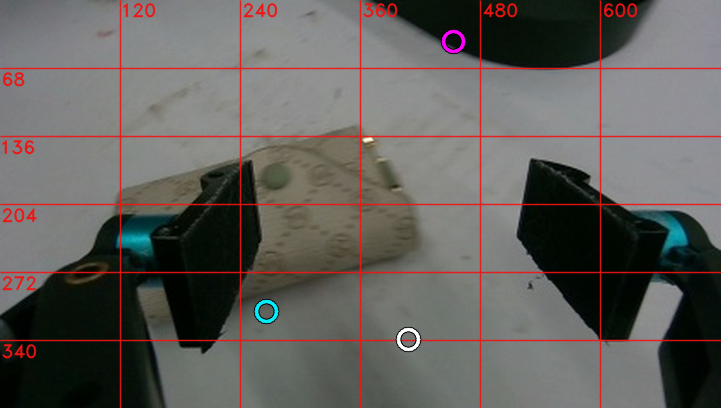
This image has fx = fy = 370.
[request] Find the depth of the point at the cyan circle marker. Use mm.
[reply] 140 mm
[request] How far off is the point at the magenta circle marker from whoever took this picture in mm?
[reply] 221 mm
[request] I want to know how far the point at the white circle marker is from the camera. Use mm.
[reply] 134 mm
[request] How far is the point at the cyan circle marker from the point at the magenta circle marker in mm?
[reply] 185 mm
